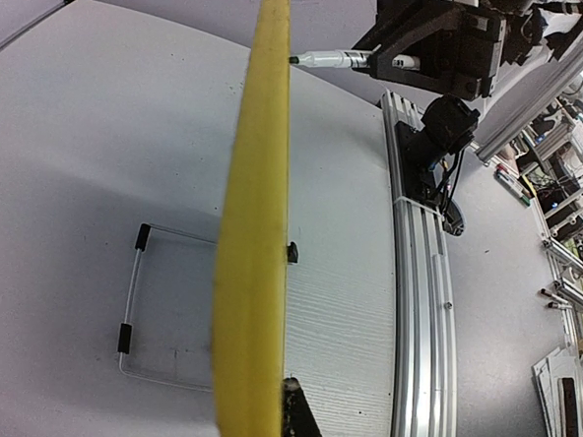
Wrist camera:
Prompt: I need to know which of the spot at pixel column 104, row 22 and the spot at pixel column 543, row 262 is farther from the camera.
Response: The spot at pixel column 543, row 262

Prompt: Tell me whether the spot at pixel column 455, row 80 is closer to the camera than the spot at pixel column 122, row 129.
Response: Yes

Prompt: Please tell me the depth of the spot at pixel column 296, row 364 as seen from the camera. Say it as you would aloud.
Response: Thirteen inches

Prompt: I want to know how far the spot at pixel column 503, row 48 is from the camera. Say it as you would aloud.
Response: Ten inches

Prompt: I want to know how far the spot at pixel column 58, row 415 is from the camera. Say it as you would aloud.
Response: Eight inches

